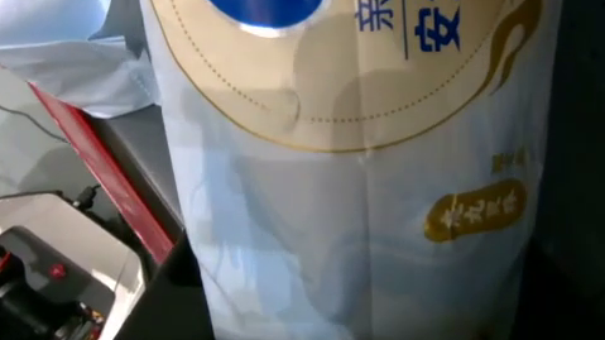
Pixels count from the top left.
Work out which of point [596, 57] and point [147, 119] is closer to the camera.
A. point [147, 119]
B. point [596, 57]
A

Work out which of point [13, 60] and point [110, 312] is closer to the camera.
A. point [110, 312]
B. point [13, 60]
B

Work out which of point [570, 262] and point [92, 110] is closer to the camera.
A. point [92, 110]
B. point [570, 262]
A

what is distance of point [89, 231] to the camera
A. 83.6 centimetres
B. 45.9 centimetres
A

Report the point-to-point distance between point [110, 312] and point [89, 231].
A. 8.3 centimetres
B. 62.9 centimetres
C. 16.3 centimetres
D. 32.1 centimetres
C

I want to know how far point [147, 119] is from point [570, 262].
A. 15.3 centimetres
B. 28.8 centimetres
B

